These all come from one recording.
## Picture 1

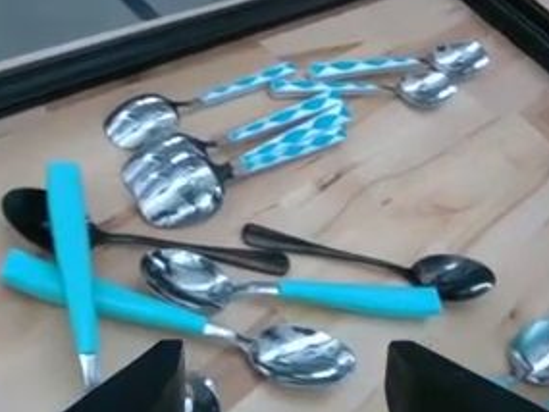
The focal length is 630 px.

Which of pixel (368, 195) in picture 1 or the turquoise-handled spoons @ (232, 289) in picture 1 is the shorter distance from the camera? The turquoise-handled spoons @ (232, 289) in picture 1.
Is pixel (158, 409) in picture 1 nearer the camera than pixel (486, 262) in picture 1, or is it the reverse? Pixel (158, 409) in picture 1.
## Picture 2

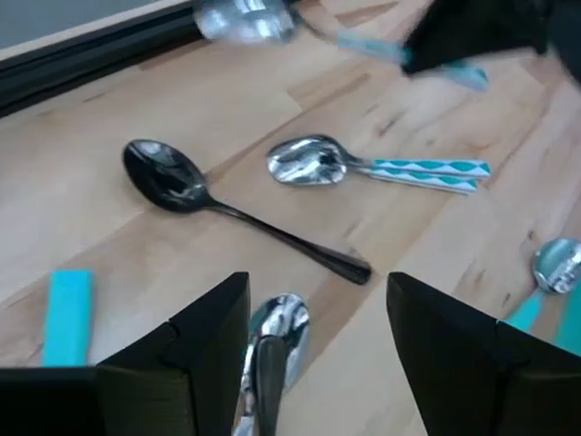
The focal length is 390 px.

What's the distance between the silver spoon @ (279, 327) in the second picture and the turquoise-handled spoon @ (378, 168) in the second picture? Roughly 0.153m.
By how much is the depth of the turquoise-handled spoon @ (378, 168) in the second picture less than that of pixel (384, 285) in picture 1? 0.093m.
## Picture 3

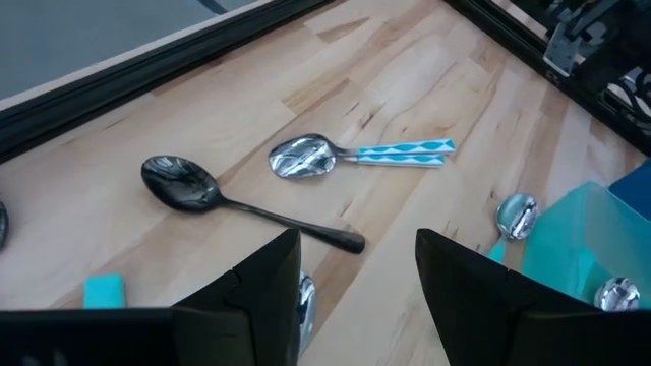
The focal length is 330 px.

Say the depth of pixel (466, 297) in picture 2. Roughly 0.286m.
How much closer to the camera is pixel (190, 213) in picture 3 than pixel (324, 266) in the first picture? 0.170m.
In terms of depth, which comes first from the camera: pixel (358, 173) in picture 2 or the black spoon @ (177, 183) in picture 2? The black spoon @ (177, 183) in picture 2.
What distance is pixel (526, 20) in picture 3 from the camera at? Roughly 0.620m.
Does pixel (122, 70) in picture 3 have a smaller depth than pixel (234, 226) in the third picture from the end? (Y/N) Y.
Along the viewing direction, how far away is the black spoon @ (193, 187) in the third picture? Roughly 0.226m.
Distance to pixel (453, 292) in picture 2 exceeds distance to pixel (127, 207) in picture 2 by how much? Roughly 0.057m.
